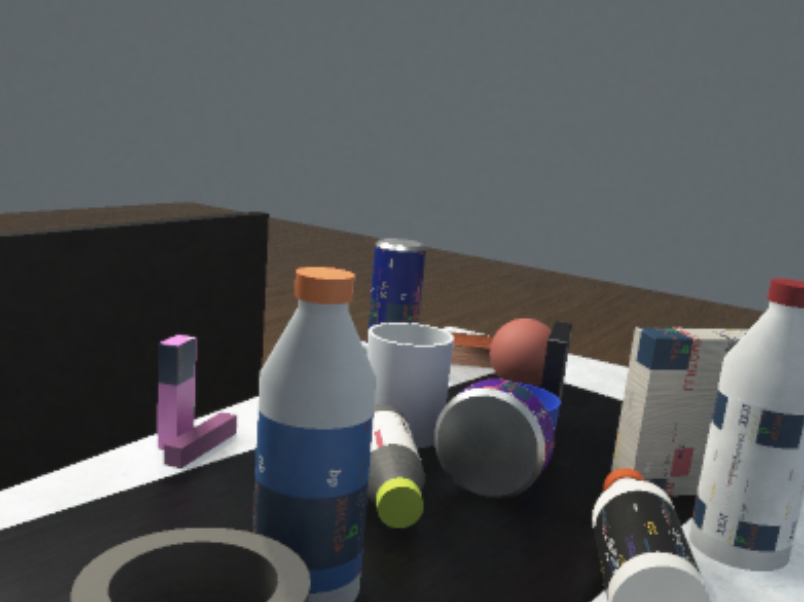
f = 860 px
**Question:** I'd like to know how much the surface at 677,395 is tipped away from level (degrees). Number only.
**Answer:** 90

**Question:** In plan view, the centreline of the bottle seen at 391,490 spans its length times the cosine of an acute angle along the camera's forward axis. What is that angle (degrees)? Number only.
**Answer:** 8

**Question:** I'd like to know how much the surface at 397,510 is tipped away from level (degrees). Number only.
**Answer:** 90

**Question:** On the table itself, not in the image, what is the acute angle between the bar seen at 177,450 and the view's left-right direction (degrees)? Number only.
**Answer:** 71

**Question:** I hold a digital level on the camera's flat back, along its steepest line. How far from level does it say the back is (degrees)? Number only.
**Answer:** 77

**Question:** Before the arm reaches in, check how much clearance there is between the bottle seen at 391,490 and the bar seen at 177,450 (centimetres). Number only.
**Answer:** 10

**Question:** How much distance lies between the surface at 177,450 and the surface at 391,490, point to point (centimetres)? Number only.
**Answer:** 18

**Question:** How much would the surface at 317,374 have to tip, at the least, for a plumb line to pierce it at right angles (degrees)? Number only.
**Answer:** 64

